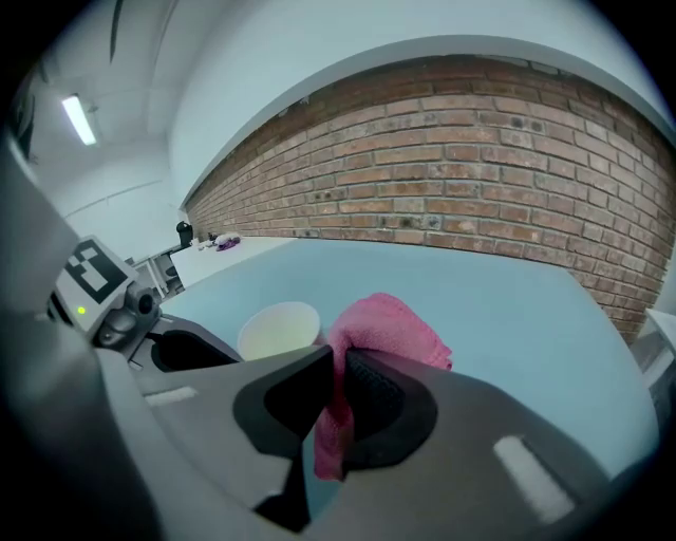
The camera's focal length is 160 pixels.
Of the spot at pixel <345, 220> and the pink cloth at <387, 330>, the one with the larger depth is the spot at pixel <345, 220>.
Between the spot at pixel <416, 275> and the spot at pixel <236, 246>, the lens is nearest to the spot at pixel <416, 275>.
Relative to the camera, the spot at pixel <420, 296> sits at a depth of 293 mm.
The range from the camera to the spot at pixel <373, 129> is 441 mm.
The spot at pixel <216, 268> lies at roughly 580 mm from the camera.
